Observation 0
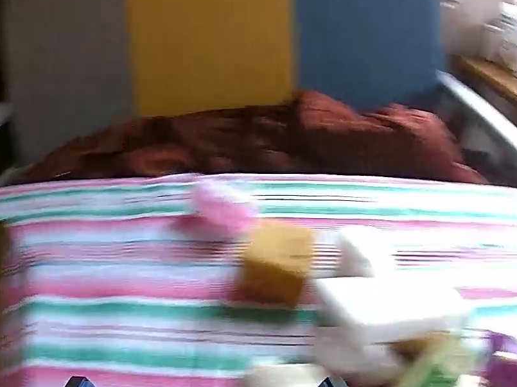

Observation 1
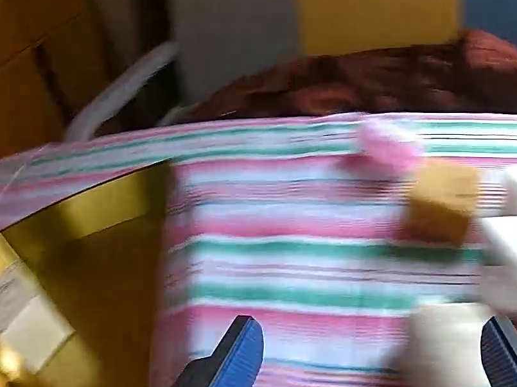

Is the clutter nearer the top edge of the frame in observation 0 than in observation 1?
no
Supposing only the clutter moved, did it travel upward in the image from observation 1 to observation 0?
no
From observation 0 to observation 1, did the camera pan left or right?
left
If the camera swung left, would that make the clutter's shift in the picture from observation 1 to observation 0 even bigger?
no
